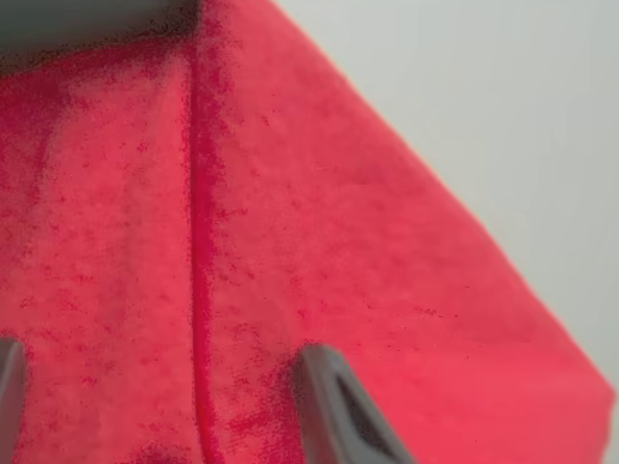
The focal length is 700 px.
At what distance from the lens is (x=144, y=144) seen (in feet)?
0.346

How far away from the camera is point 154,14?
0.347ft

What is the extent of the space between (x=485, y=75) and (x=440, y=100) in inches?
1.41

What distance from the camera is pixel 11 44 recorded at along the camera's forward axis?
9.2 centimetres

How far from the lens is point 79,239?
0.102 metres

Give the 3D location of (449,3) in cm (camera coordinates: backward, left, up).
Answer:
(-57.9, -10.1, 17.0)

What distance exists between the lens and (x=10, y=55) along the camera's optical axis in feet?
0.306

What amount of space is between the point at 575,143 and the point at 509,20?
0.103 meters

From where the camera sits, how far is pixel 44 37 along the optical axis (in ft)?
0.312

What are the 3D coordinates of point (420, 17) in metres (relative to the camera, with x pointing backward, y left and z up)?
(-0.585, -0.081, 0.163)

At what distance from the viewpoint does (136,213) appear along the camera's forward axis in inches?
4.03

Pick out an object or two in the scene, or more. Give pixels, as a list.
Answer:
- red clothing (169,247)

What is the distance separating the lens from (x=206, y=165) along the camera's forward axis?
4.18 inches

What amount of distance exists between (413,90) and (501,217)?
0.398ft
